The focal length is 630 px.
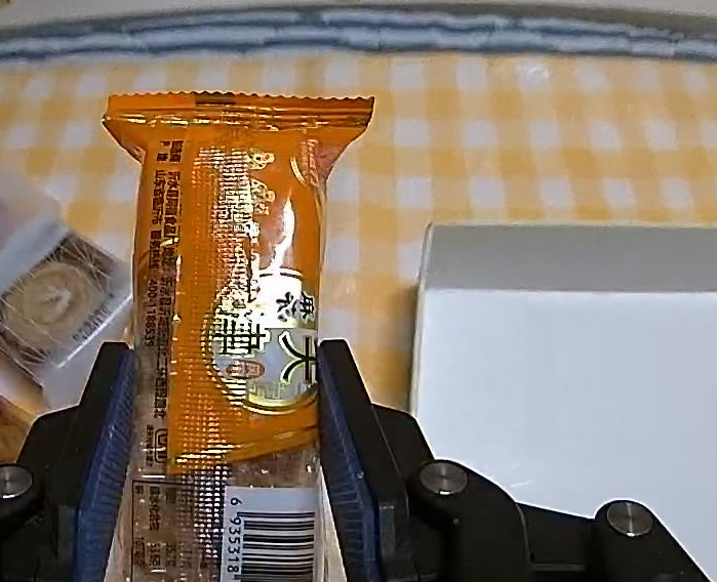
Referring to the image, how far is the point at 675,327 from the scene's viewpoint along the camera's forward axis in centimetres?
28.4

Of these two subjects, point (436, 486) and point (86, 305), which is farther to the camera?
point (86, 305)

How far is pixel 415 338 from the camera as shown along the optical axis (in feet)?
0.833

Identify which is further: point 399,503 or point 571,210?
point 571,210

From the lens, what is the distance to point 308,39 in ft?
1.200

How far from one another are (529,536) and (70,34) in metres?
0.419

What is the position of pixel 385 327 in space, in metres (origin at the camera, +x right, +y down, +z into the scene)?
(0.012, 0.016, 0.283)

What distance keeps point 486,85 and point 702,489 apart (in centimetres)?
24.2

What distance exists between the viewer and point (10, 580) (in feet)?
0.202

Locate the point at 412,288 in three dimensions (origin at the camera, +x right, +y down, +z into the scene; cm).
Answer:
(2.5, -0.1, 29.3)

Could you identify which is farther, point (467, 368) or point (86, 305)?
point (467, 368)

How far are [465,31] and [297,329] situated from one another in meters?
0.317

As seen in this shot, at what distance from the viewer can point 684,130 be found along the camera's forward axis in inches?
13.13

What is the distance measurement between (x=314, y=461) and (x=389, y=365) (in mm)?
165

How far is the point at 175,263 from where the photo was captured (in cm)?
11.4

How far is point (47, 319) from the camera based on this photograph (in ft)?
0.809

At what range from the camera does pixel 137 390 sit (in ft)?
0.353

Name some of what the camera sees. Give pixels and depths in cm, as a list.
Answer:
- orange snack bar [232,302]: 11.4 cm
